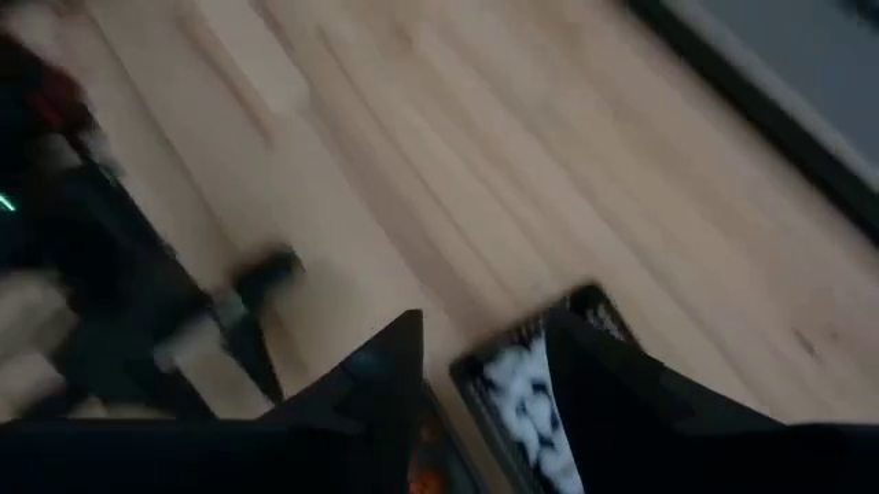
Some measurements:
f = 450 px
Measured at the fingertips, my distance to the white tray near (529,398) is 210 millimeters.
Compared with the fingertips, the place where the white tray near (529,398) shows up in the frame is lower.
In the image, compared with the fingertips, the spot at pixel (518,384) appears lower.
